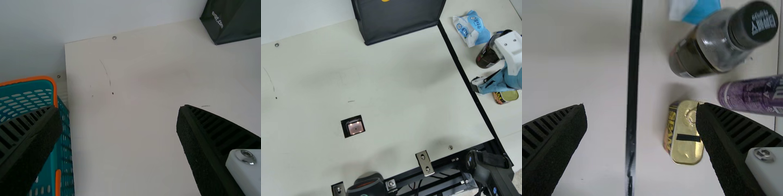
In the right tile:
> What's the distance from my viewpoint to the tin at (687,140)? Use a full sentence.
The estimated depth of the tin at (687,140) from the camera is 9.8 in.
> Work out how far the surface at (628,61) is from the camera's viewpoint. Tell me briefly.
The depth at the surface at (628,61) is 11.0 in.
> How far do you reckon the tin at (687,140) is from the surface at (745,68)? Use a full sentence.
Between the tin at (687,140) and the surface at (745,68), the distance is 8.1 in.
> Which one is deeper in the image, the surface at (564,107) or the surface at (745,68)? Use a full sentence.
Of the surface at (745,68) and the surface at (564,107), the camera is farther from the surface at (745,68).
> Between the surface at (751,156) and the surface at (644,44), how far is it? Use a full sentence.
As the crow flies, the surface at (644,44) to the surface at (751,156) is 10.1 in.
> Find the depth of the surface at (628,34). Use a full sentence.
In camera coordinates, the surface at (628,34) has a depth of 10.9 in.
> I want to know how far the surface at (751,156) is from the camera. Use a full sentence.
In this image, the depth of the surface at (751,156) is roughly 2.4 in.
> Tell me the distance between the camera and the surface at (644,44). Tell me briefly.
The depth of the surface at (644,44) is 11.2 in.
